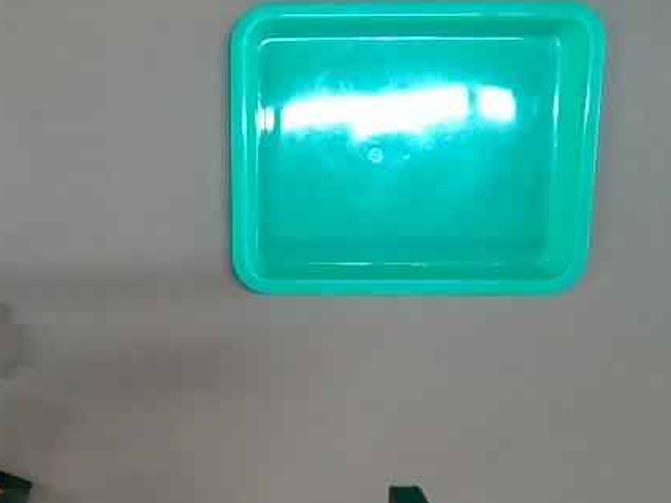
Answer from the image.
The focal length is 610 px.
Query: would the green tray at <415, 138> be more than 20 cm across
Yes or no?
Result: yes
